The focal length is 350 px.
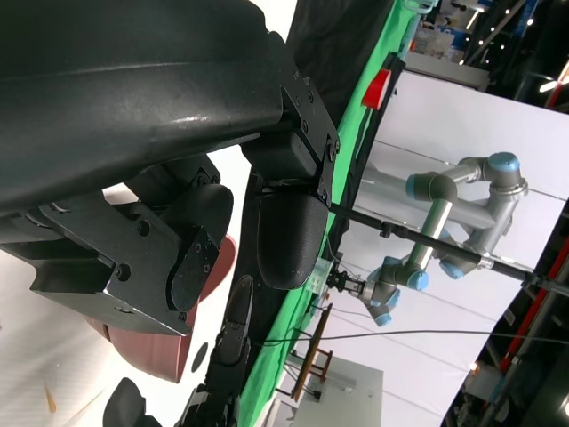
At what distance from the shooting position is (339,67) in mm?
830

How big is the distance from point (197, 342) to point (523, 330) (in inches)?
203.41

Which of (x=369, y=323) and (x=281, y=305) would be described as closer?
(x=281, y=305)

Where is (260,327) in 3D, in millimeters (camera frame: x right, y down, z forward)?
(-85, 330, 1017)

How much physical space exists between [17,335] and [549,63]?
568.6 centimetres

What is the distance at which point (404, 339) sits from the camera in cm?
227.2

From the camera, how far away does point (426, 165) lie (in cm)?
211.8

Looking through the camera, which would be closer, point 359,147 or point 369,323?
point 359,147

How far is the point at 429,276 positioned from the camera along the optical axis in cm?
212.2

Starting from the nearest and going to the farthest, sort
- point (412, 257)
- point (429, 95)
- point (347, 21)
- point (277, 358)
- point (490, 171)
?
point (347, 21), point (277, 358), point (412, 257), point (490, 171), point (429, 95)

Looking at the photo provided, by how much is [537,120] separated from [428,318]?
1290 mm

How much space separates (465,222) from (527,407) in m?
3.748

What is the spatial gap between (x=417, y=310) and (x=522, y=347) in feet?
9.668

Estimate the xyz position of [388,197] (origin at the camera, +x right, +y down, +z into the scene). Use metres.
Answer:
(0.533, -0.085, 1.890)

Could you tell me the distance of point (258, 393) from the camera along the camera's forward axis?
3.481ft

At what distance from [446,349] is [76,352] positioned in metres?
2.353

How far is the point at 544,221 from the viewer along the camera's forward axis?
1986 millimetres

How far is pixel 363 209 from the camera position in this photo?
209.6cm

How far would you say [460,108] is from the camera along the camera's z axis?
1.970m

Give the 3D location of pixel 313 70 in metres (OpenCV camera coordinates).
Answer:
(0.058, -0.345, 0.848)

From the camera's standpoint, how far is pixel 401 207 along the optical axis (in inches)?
76.89

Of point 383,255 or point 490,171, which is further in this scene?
point 383,255

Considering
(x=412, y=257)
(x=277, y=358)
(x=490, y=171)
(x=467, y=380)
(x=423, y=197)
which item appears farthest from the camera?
(x=467, y=380)
